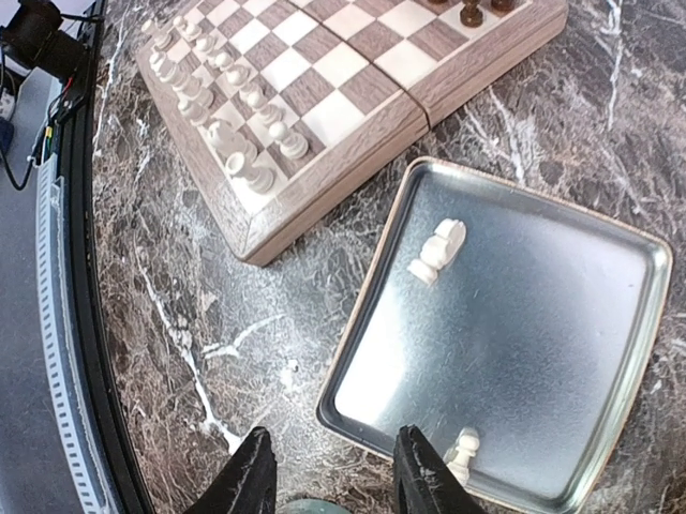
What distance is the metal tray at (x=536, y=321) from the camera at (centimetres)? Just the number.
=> 18.0
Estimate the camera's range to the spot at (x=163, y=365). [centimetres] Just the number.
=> 25.6
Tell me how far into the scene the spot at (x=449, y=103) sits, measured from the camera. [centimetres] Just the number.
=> 20.4
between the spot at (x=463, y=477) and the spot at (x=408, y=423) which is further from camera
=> spot at (x=408, y=423)
